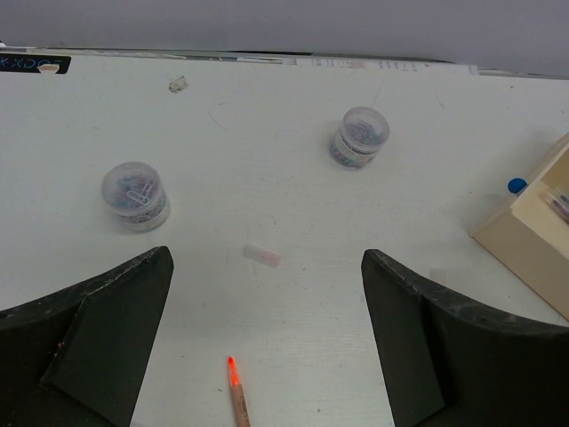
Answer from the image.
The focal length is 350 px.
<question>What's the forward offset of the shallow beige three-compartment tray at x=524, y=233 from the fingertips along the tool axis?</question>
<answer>5.2 inches more.</answer>
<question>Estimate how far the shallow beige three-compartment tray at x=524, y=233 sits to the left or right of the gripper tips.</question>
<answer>Roughly 10.2 inches to the right for the shallow beige three-compartment tray at x=524, y=233.</answer>
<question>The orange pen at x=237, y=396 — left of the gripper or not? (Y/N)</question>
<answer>Y</answer>
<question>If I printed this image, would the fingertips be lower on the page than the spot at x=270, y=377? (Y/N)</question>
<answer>N.</answer>
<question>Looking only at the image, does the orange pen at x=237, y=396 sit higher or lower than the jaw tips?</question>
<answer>The orange pen at x=237, y=396 is lower in the image.</answer>
